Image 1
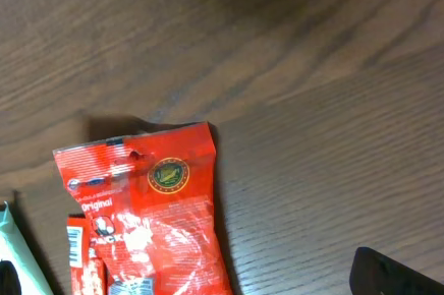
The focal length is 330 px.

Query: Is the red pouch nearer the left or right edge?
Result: left
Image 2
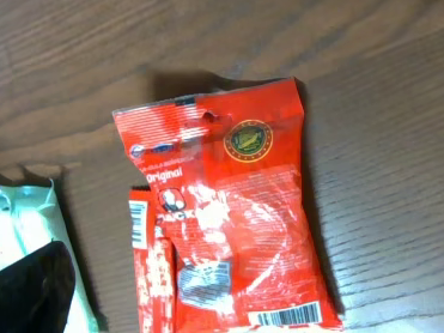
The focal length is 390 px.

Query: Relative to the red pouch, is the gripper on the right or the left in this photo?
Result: right
